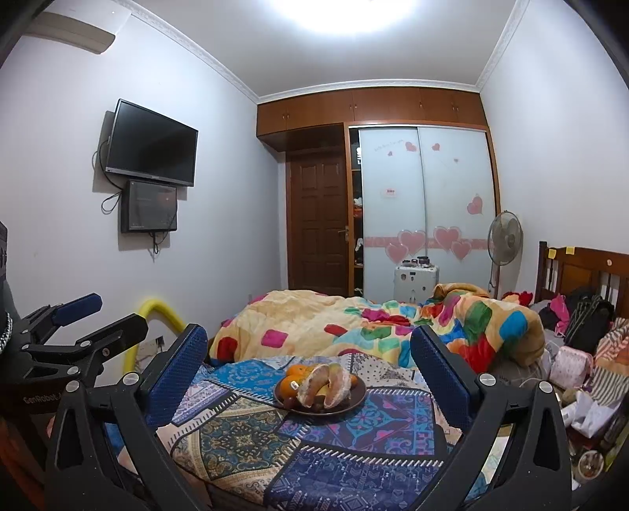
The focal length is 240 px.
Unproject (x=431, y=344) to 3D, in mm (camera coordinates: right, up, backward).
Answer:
(56, -37, -95)

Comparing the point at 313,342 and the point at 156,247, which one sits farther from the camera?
the point at 156,247

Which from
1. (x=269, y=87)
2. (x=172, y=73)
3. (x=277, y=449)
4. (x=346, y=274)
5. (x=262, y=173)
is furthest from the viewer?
(x=346, y=274)

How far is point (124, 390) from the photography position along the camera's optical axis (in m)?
0.058

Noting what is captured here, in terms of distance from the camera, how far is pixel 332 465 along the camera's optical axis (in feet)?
0.858

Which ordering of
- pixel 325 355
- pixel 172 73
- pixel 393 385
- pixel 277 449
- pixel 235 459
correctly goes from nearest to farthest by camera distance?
pixel 235 459
pixel 277 449
pixel 393 385
pixel 325 355
pixel 172 73

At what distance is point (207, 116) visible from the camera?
164.2cm

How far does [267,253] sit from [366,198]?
1.302m

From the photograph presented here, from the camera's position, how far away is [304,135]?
8.225 feet

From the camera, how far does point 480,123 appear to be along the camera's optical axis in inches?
67.49

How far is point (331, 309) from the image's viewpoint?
1138 mm

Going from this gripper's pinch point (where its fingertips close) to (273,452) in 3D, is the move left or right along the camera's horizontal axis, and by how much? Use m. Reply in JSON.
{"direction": "left", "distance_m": 0.055}

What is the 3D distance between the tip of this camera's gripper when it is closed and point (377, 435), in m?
0.350

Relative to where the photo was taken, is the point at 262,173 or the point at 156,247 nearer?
the point at 156,247

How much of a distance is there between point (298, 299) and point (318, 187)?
2.100 metres

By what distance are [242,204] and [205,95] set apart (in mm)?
1132

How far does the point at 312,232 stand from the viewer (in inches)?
118.96

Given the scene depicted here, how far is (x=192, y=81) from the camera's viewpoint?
1.378 metres

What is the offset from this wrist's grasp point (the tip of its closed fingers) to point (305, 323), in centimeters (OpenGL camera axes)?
(-0.9, -21.8, -84.0)

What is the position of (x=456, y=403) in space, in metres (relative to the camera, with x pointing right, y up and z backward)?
(0.055, -0.053, -0.066)

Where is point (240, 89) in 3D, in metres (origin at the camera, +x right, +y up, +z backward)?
(-0.700, 1.796, -2.021)

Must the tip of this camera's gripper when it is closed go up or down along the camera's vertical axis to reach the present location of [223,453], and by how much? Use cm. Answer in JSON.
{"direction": "down", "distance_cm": 26.5}

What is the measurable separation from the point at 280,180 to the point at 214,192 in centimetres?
136.6

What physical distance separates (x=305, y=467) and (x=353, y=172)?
234.8cm

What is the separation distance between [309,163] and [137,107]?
2.294 m

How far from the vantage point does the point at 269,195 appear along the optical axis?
285.5 centimetres

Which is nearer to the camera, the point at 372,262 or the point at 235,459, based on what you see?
the point at 235,459
